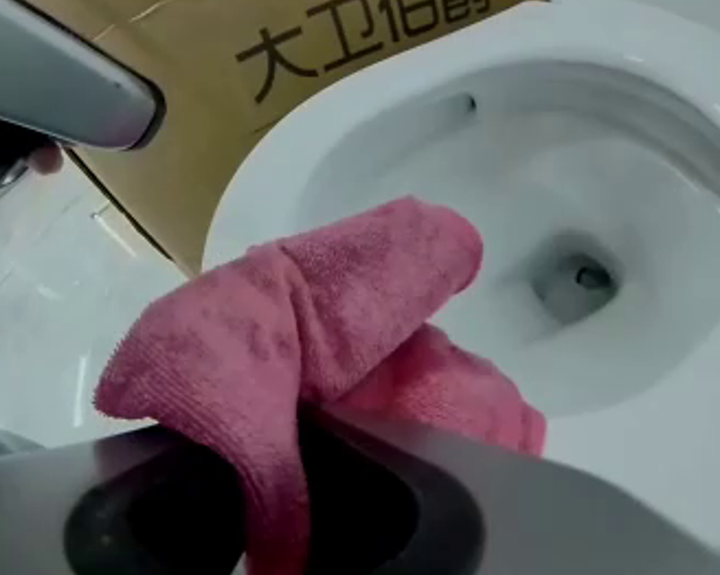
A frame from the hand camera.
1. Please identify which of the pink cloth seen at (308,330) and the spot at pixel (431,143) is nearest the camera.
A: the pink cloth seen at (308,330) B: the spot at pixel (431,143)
A: the pink cloth seen at (308,330)
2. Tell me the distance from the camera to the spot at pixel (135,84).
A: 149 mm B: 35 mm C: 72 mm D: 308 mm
C: 72 mm
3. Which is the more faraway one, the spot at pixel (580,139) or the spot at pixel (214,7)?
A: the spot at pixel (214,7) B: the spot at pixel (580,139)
B: the spot at pixel (580,139)
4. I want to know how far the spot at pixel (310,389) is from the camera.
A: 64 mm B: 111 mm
B: 111 mm
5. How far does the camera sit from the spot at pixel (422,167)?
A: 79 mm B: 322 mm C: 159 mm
B: 322 mm
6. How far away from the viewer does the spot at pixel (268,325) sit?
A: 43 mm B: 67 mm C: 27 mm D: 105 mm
D: 105 mm
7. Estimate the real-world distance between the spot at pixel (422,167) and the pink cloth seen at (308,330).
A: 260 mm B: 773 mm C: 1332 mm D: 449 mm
A: 260 mm
